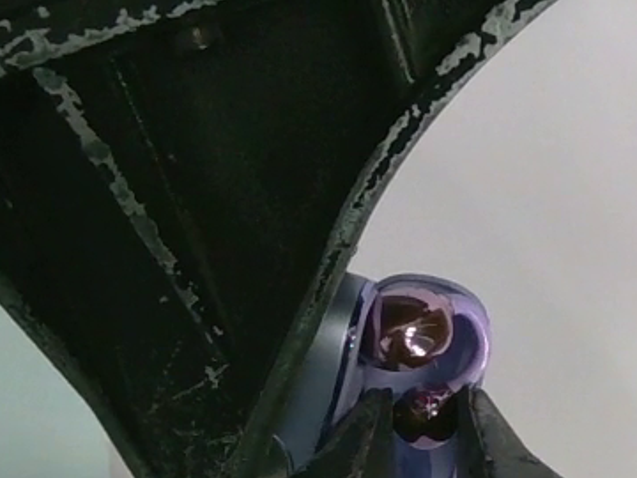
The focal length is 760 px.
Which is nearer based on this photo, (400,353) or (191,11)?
(191,11)

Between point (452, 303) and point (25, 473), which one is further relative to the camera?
point (25, 473)

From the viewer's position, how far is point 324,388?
131 millimetres

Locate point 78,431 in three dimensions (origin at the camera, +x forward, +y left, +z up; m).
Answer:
(0.637, 0.192, -0.157)

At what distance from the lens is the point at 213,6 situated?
0.095 metres

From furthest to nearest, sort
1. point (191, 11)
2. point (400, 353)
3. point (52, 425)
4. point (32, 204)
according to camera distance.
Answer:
point (52, 425) → point (400, 353) → point (32, 204) → point (191, 11)

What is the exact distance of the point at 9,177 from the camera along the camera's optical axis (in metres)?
0.114

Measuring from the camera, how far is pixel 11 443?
1.815ft

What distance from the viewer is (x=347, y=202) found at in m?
0.103

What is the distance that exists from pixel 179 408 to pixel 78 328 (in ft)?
0.064

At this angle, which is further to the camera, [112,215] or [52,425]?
[52,425]

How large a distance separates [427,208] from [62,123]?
0.586 metres

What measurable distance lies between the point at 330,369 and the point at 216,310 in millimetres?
24

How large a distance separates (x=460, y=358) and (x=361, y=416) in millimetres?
29

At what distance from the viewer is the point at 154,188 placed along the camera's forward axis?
0.112 metres

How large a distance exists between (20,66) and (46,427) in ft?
1.809

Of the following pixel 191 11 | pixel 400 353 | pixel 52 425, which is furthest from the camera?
pixel 52 425

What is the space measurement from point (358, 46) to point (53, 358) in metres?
0.065

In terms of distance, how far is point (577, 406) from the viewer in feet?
1.932

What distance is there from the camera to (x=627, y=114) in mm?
652

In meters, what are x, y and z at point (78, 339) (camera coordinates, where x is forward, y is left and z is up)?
(0.121, 0.036, -0.016)

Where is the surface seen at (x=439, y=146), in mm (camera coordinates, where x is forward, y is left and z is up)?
(695, -112, 84)

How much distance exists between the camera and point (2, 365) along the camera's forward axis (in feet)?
1.844
